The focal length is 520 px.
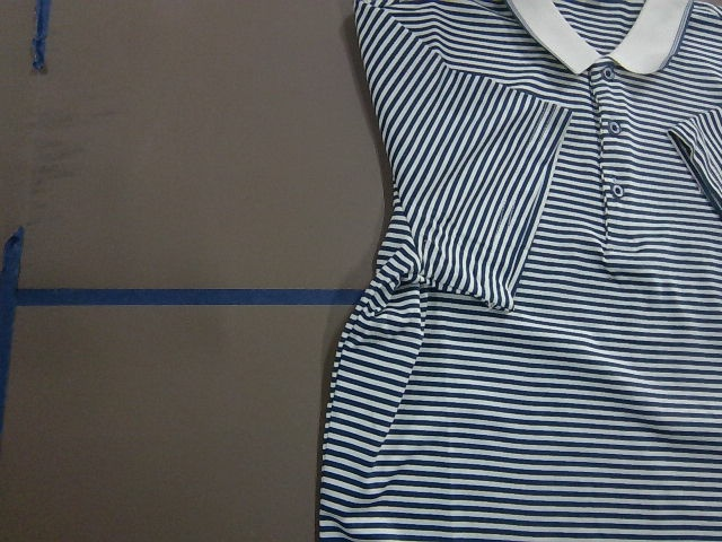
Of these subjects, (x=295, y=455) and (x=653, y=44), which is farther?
(x=653, y=44)

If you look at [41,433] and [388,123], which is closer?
[41,433]

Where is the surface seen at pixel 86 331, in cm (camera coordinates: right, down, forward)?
(-16.1, 3.3, 30.6)

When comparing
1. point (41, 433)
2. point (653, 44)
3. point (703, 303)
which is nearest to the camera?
point (41, 433)

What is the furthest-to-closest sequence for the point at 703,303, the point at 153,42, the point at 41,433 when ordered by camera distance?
the point at 703,303, the point at 153,42, the point at 41,433

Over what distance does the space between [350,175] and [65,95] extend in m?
0.189

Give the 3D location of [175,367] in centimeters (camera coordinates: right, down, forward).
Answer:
(-11.0, 5.5, 31.1)

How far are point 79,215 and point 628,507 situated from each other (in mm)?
395

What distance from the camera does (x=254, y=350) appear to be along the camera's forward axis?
322mm

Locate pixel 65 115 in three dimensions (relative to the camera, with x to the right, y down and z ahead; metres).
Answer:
(-0.187, -0.100, 0.332)

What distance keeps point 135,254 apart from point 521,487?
0.921 feet

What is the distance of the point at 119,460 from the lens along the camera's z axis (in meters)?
0.295

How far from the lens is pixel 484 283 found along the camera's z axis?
1.156 feet

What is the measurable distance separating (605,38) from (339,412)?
14.60 inches

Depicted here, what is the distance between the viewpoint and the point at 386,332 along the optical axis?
0.337 metres

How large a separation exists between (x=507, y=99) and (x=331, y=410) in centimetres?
25.8

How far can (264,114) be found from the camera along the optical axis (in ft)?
1.174

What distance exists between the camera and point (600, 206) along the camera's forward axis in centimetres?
38.6

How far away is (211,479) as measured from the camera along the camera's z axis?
0.301 m

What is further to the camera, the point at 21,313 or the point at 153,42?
the point at 153,42

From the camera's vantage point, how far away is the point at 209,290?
0.325 meters

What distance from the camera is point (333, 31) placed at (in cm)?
38.3

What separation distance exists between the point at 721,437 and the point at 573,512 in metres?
0.124
